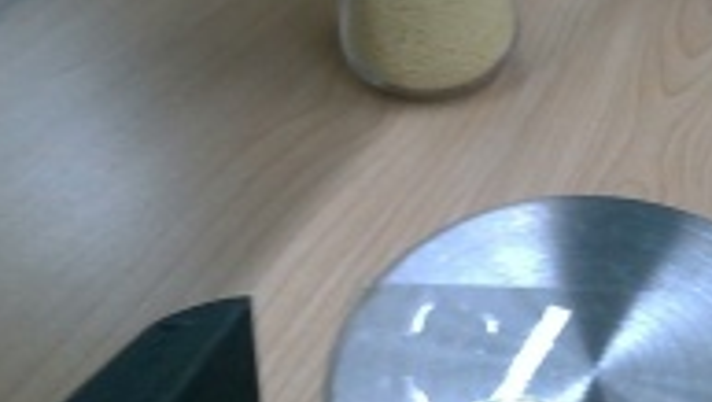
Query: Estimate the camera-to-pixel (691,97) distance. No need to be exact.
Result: 34 centimetres
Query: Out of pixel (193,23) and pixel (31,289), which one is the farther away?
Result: Pixel (193,23)
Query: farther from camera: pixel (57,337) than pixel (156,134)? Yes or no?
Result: No
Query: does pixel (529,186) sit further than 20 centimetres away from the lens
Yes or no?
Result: Yes
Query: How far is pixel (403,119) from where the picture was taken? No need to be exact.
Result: 36 centimetres
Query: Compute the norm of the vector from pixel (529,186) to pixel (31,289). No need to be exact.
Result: 19 centimetres
